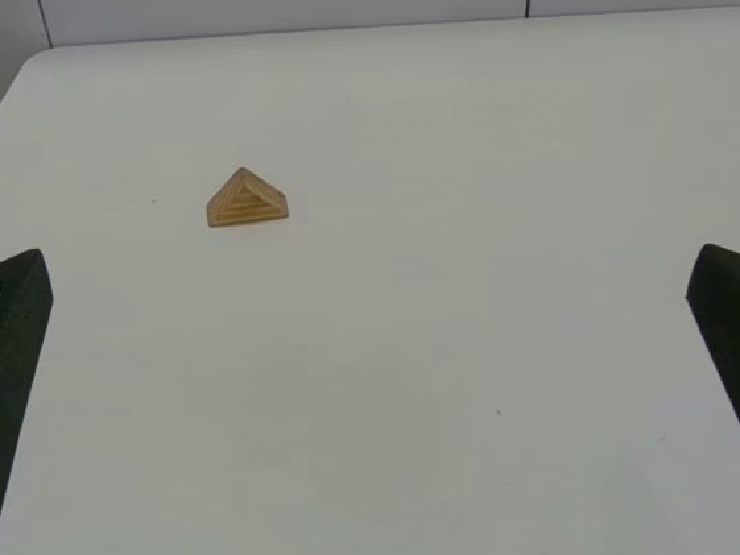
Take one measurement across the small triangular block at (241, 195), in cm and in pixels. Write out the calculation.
Real size ~ 4.2 cm
Edges: (210, 199), (279, 191)
Size in pixels = sqrt((279 - 210)**2 + (199 - 191)**2) = 69 px
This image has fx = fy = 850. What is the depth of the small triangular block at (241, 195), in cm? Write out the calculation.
Depth = focal length * real size / size in pixels = 850 * 4.2 / 69 = 51.7 cm
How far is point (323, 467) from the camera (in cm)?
36.4
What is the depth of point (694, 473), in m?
0.350
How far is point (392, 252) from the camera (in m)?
0.476
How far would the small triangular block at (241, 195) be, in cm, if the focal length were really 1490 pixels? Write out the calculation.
Depth = focal length * real size / size in pixels = 1490 * 4.2 / 69 = 90.7 cm
